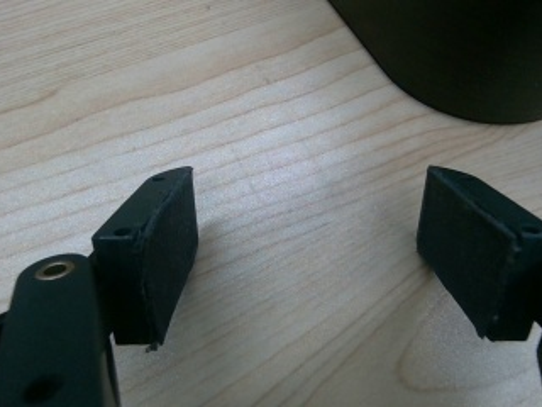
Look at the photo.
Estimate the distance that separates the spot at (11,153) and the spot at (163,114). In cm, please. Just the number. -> 4.9
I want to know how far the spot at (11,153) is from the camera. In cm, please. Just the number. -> 12.0
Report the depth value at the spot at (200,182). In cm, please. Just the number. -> 11.3
